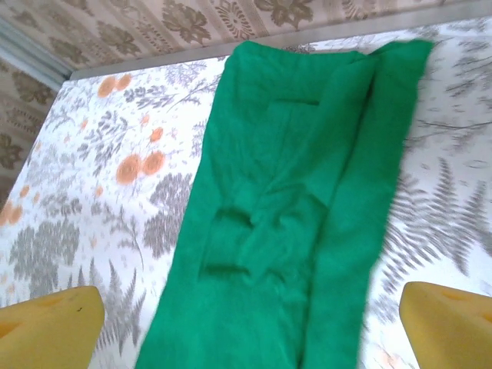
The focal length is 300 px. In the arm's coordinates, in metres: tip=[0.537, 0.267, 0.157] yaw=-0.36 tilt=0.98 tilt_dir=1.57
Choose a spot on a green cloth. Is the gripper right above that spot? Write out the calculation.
Green cloth: at (282, 234)
Spot straight below the gripper: (341, 313)
Gap right in the image ≈ -0.032 m
Gap up in the image ≈ 0.055 m
Image right, in the arm's axes = (cos(yaw), sin(yaw)) = (cos(-0.36), sin(-0.36)) = (0.936, -0.352)
Image up, in the arm's axes = (-sin(yaw), cos(yaw)) = (0.352, 0.936)
Move = gap right * image right + gap up * image up = -0.032 * (0.936, -0.352) + 0.055 * (0.352, 0.936) = (-0.011, 0.063) m
Goal = tip + move = (0.537, 0.267) + (-0.011, 0.063) = (0.526, 0.330) m
Length of the move = sqrt((-0.011)^2 + 0.063^2) = 0.064 m
Lined up (within 0.02 m)? 0.064 >= 0.02, so no
